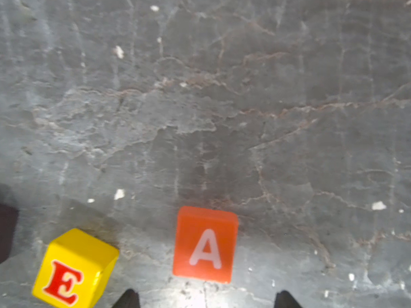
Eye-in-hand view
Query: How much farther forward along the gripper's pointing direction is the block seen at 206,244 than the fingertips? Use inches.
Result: 0.6 in
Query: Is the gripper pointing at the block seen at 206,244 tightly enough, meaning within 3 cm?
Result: Yes
